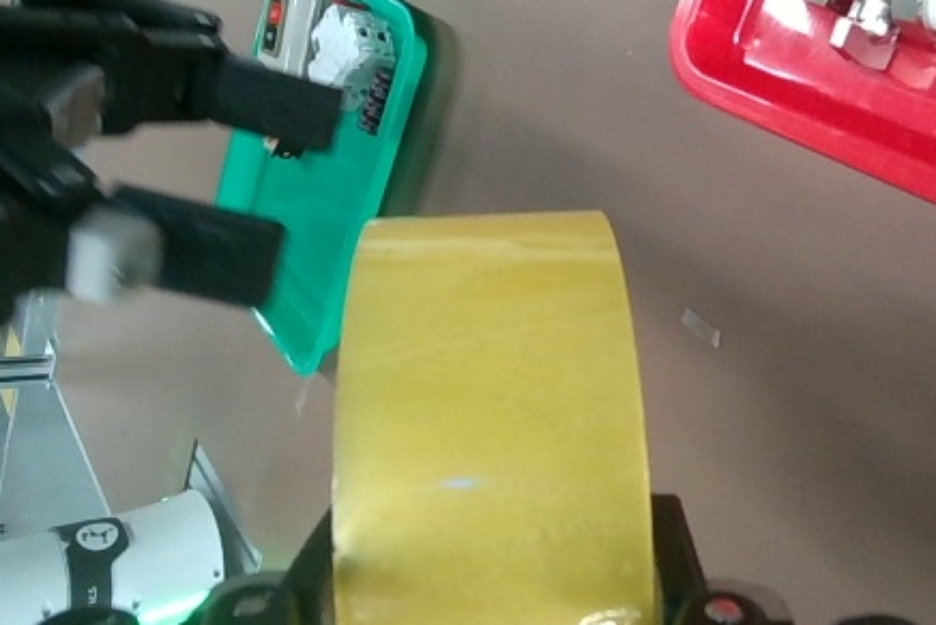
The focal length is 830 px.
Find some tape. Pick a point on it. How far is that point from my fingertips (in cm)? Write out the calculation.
Where the fingertips would meet: at (515, 537), depth ≈ 16.4 cm
Tape: at (494, 563), depth ≈ 12.6 cm
Ahead = object depth − fingertip depth = 12.6 − 16.4 = -3.8 cm
Right of the fingertips ≈ -0.1 cm
Down from the fingertips ≈ -1.0 cm
Distance = √(ahead² + right² + down²) = √((-3.8)² + (-0.1)² + (-1.0)²) = 3.9 cm
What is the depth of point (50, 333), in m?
1.40
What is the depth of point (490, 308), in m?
0.14
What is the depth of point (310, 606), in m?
0.13
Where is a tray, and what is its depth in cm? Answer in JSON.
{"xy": [318, 194], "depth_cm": 76.4}
